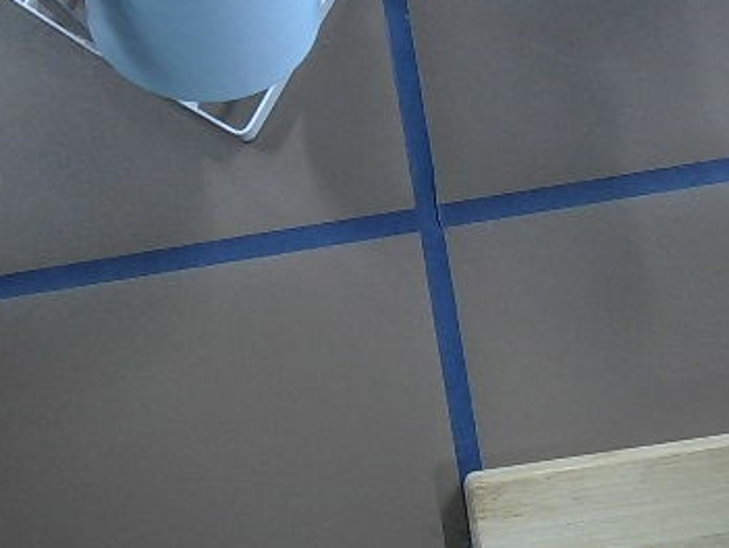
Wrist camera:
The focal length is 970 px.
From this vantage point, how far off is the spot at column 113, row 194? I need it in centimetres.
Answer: 40.7cm.
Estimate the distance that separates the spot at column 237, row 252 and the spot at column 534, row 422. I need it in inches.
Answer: 5.6in.
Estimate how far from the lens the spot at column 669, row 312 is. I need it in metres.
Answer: 0.392m.
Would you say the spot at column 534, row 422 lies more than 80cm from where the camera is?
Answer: No.
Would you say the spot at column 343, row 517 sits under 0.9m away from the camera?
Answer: Yes.
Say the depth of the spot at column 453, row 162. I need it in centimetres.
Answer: 40.1cm.
